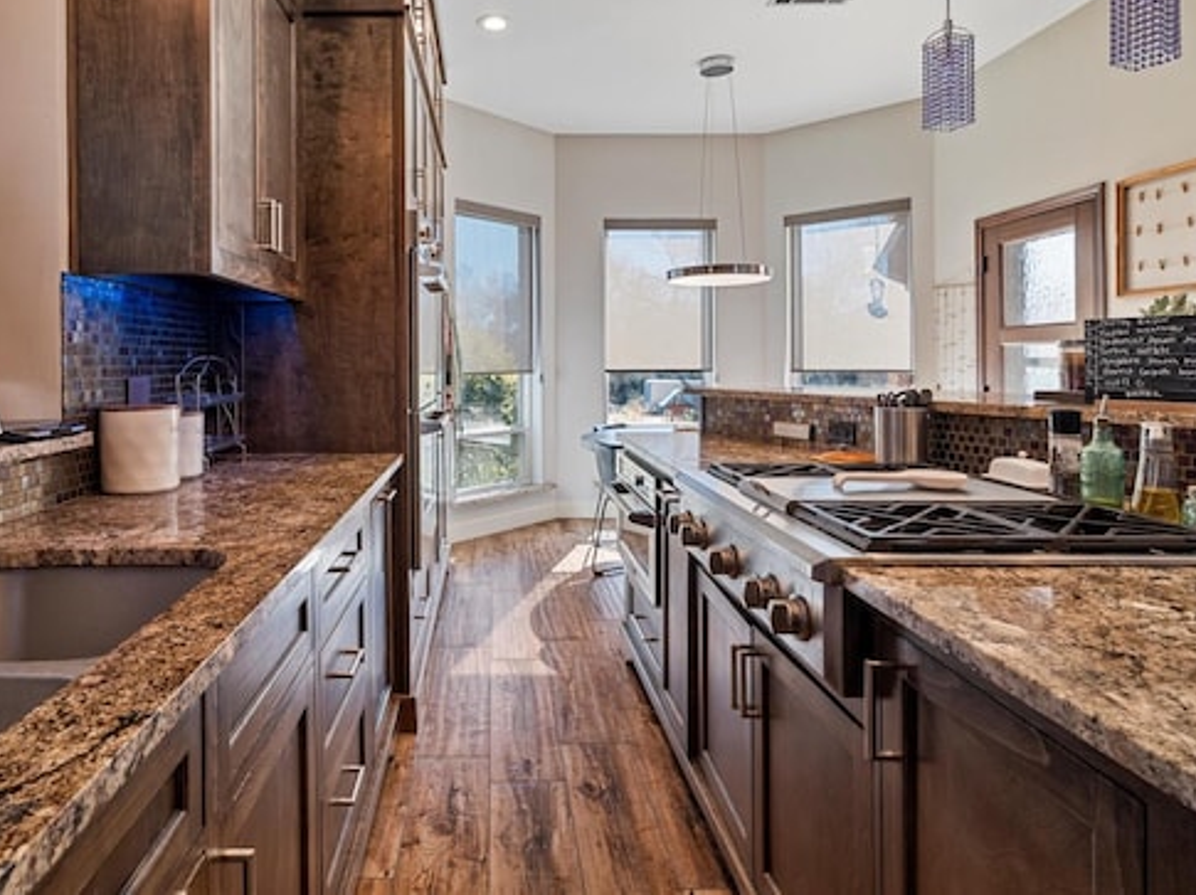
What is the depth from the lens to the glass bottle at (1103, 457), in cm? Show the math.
Edges: (1105, 416), (1103, 506)
Actual size across the line of sight ~ 17.2 cm
Apparent size = sqrt((1105 - 1103)**2 + (506 - 416)**2) = 90 px
Focal length ~ 740 px
Depth = focal length * actual size / apparent size = 740 * 17.2 / 90 = 141.4 cm
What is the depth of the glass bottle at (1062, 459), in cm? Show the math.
Edges: (1064, 408), (1066, 498)
Actual size across the line of sight ~ 18.9 cm
Apparent size = sqrt((1066 - 1064)**2 + (498 - 408)**2) = 90 px
Depth = focal length * actual size / apparent size = 740 * 18.9 / 90 = 155.4 cm
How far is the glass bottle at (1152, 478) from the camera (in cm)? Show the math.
Edges: (1156, 420), (1156, 519)
Actual size across the line of sight ~ 17.6 cm
Apparent size = 519 - 420 = 99 px
Depth = focal length * actual size / apparent size = 740 * 17.6 / 99 = 131.6 cm
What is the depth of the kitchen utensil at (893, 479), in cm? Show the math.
Edges: (834, 477), (968, 480)
Actual size across the line of sight ~ 29.1 cm
Apparent size = sqrt((968 - 834)**2 + (480 - 477)**2) = 134 px
Depth = focal length * actual size / apparent size = 740 * 29.1 / 134 = 160.7 cm
